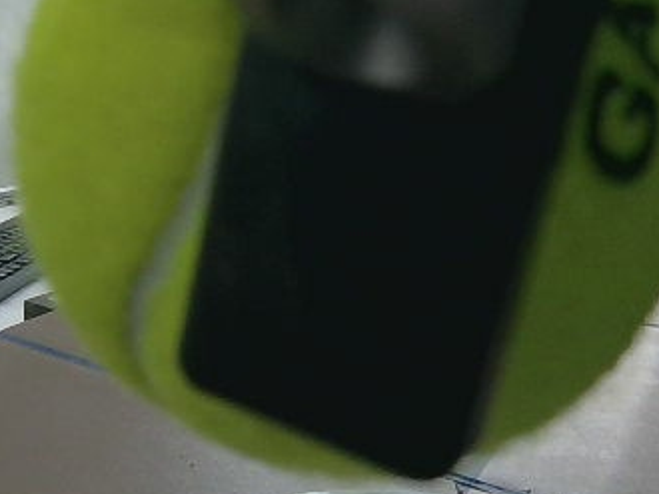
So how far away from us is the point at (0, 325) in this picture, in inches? 41 in
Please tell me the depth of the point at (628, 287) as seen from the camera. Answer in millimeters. 91 mm
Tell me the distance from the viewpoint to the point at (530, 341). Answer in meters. 0.09 m
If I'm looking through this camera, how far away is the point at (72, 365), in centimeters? 70 cm
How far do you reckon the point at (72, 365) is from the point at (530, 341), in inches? 26 in
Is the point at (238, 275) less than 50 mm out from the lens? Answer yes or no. No
